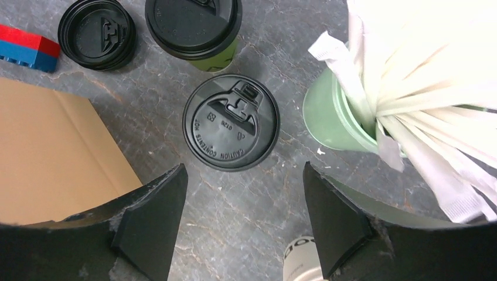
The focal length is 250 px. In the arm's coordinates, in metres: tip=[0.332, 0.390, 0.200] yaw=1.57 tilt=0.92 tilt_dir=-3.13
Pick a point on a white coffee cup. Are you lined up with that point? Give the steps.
White coffee cup: pixel (300, 259)
Where the gripper would land if lowered vertically: (247, 163)
Offset right in the image ≈ 0.055 m
Offset up in the image ≈ -0.103 m
Image right, in the arm's axes = (cos(yaw), sin(yaw)) = (cos(1.57), sin(1.57)) = (0.001, 1.000)
Image up, in the arm's axes = (-sin(yaw), cos(yaw)) = (-1.000, 0.001)
Move = offset right × image right + offset up × image up = 0.055 × (0.001, 1.000) + (-0.103) × (-1.000, 0.001) = (0.103, 0.055) m
Target = tip + move = (0.332, 0.390) + (0.103, 0.055) = (0.435, 0.445) m
Length of the move = √(0.103² + 0.055²) = 0.117 m
Lined up (within 0.02 m)? 0.117 ≥ 0.02, so no
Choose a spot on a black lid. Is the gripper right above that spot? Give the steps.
Black lid: pixel (232, 112)
Where the gripper would land if lowered vertically: (247, 163)
Offset right in the image ≈ -0.013 m
Offset up in the image ≈ 0.044 m
Image right, in the arm's axes = (cos(yaw), sin(yaw)) = (cos(1.57), sin(1.57)) = (0.001, 1.000)
Image up, in the arm's axes = (-sin(yaw), cos(yaw)) = (-1.000, 0.001)
Move = offset right × image right + offset up × image up = -0.013 × (0.001, 1.000) + 0.044 × (-1.000, 0.001) = (-0.044, -0.013) m
Target = tip + move = (0.332, 0.390) + (-0.044, -0.013) = (0.288, 0.377) m
Length of the move = √((-0.044)² + (-0.013)²) = 0.046 m
Lined up (within 0.02 m)? 0.046 ≥ 0.02, so no
